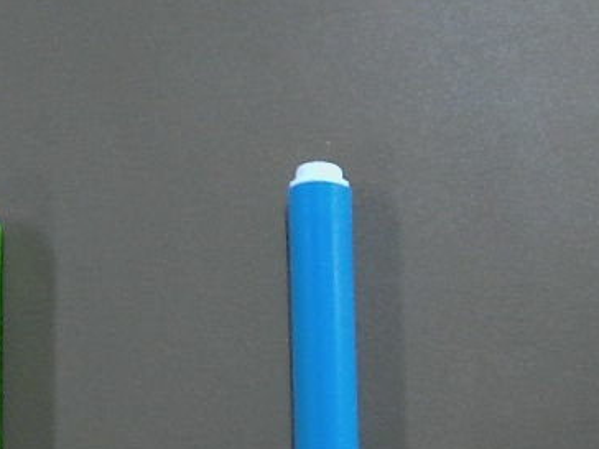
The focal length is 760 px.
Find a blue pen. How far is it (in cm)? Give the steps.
Pixel: (318, 196)
Opposite edges: (295, 435), (356, 433)
Span in the image = √((356 − 295)² + (435 − 433)²) = 61 px
Real span ≈ 1.5 cm
Depth = focal length × real span ÷ span in the image = 760 × 1.5 ÷ 61 = 18.7 cm
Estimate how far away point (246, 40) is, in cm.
20.7
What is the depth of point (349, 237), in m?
0.193
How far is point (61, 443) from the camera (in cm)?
19.7
